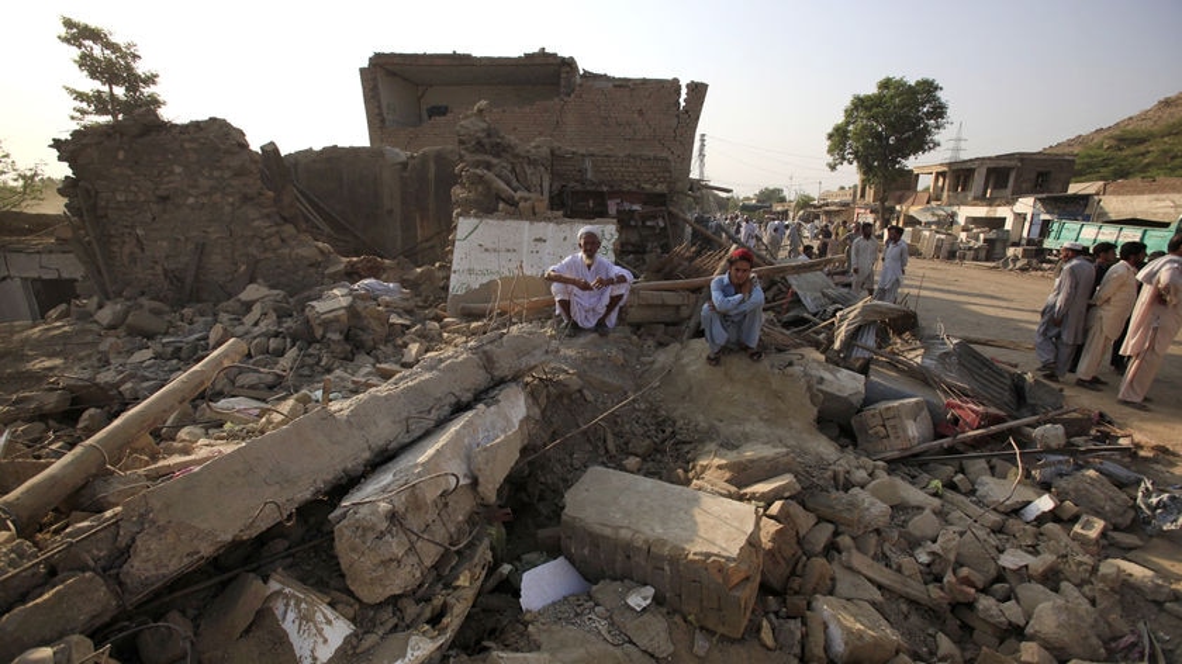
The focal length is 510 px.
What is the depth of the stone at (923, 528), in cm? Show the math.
Edge pixels: (905, 526), (942, 526)
True size ≈ 22.4 cm
Size in the image = 942 − 905 = 37 px
Depth = focal length × true size ÷ size in the image = 510 × 22.4 ÷ 37 = 308.8 cm
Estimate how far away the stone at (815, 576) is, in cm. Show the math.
Edge pixels: (817, 557), (817, 594)
True size ≈ 19.8 cm
Size in the image = 594 − 557 = 37 px
Depth = focal length × true size ÷ size in the image = 510 × 19.8 ÷ 37 = 272.9 cm
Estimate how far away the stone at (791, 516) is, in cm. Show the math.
Edge pixels: (772, 503), (811, 528)
True size ≈ 26.2 cm
Size in the image = √((811 − 772)² + (528 − 503)²) = 46 px
Depth = focal length × true size ÷ size in the image = 510 × 26.2 ÷ 46 = 290.5 cm
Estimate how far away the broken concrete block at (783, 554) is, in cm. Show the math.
Edge pixels: (774, 519), (776, 591)
True size ≈ 37.7 cm
Size in the image = √((776 − 774)² + (591 − 519)²) = 72 px
Depth = focal length × true size ÷ size in the image = 510 × 37.7 ÷ 72 = 267.0 cm
